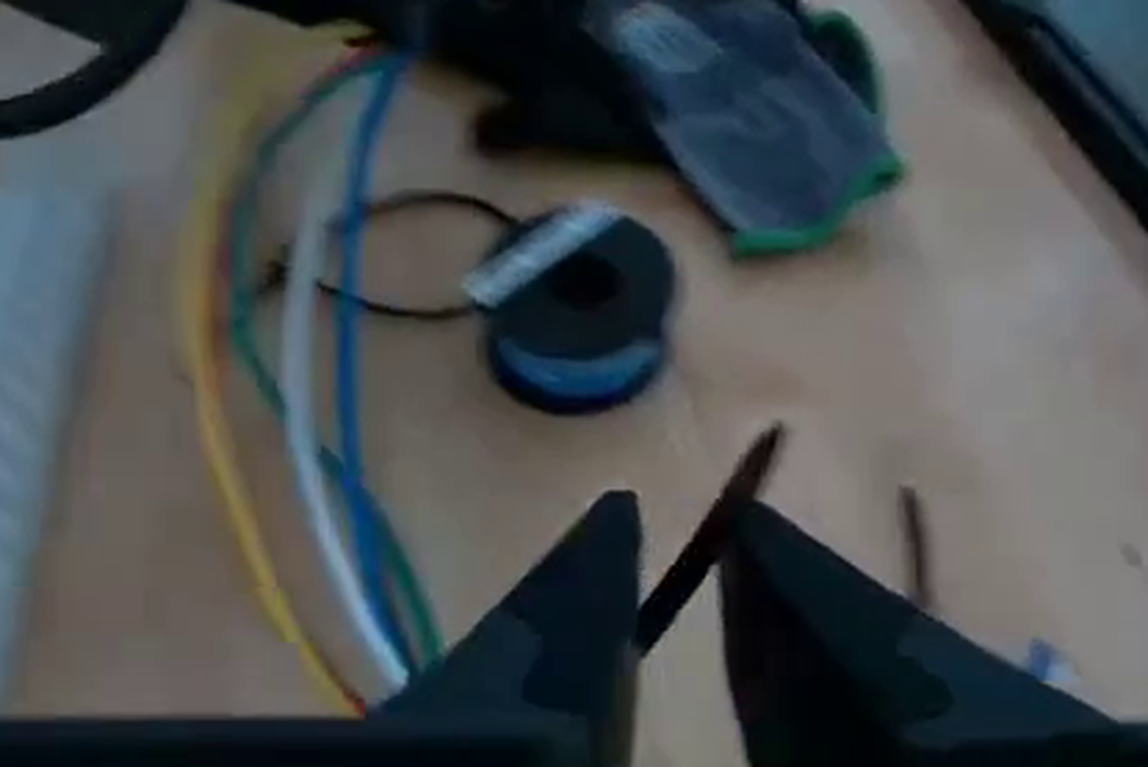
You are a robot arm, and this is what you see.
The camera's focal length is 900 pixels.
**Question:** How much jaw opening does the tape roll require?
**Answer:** 7.1 centimetres.

